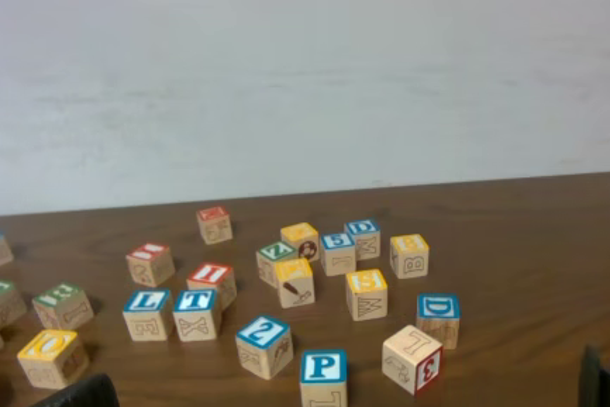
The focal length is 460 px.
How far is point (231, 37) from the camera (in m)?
0.524
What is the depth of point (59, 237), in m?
0.540
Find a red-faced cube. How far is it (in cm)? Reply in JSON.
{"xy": [413, 349], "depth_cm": 30.9}
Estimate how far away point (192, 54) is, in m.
0.528
